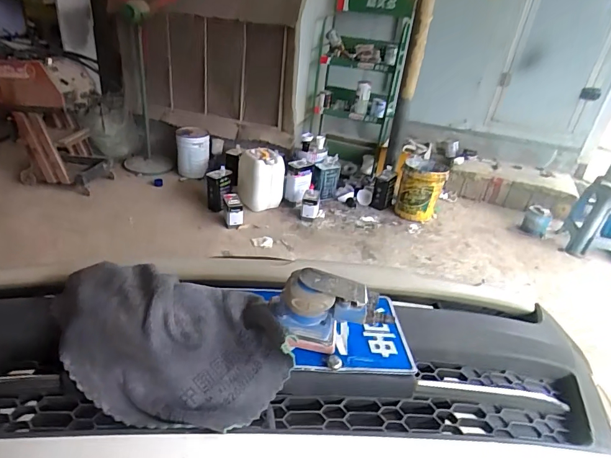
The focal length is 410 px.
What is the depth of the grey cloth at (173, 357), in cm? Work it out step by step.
Edge pixels: (58, 355), (291, 357)
Real size ≈ 31.3 cm
Apparent size = √((291 - 58)² + (357 - 355)²) = 233 px
Distance from the camera = focal length · real size / apparent size = 410 · 31.3 / 233 = 55.1 cm
